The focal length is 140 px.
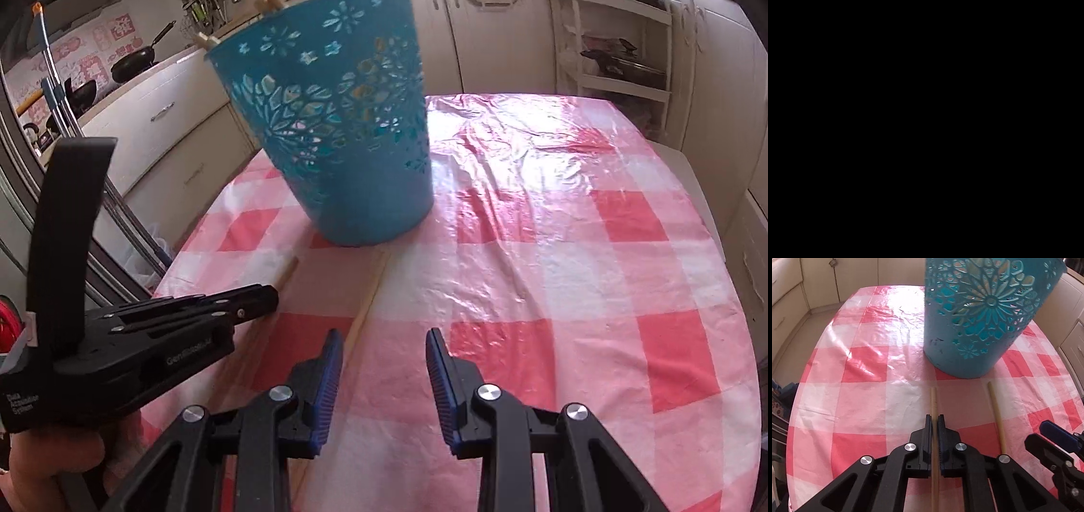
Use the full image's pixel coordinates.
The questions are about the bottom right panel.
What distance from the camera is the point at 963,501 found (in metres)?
0.090

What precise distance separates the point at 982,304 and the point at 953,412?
0.101 meters

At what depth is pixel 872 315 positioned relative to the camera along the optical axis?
0.677ft

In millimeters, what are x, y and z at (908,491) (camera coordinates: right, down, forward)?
(-17, 88, 92)

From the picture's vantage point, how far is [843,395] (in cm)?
13.0

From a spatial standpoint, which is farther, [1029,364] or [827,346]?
[1029,364]

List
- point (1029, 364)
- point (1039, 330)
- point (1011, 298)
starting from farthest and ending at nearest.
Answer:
point (1039, 330) → point (1029, 364) → point (1011, 298)

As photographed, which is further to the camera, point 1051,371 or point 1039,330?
point 1039,330

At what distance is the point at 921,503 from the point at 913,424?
0.074m

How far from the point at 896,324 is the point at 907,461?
192 millimetres

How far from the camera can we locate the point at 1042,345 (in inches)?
9.48

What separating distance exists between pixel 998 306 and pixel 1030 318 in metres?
0.040

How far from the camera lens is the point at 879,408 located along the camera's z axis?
5.10 inches

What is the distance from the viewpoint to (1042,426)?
0.110 m

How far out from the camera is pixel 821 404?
0.119 m

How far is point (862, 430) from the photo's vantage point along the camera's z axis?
0.379ft

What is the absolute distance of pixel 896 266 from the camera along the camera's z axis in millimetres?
717

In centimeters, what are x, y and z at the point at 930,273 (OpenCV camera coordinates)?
(0.1, -8.8, 8.6)

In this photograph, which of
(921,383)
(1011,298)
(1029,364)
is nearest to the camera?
(1011,298)

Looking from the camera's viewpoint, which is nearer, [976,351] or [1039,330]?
[976,351]

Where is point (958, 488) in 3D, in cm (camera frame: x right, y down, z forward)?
(2.6, 9.0, 9.7)

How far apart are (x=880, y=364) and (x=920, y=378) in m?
0.050

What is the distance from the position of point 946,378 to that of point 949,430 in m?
0.072
